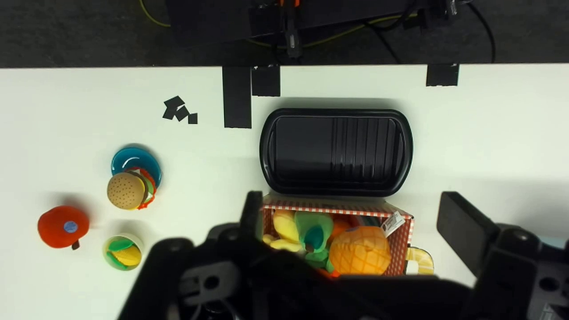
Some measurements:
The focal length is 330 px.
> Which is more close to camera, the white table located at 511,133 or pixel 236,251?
Pixel 236,251 is in front.
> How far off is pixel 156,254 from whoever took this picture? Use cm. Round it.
I'd say 10 cm.
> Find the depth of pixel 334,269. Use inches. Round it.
Close to 22 in.
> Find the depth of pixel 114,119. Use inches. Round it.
Depth: 24 in.
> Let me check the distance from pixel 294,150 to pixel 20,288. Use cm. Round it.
The distance is about 72 cm.
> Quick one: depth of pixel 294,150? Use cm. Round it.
Close to 58 cm.
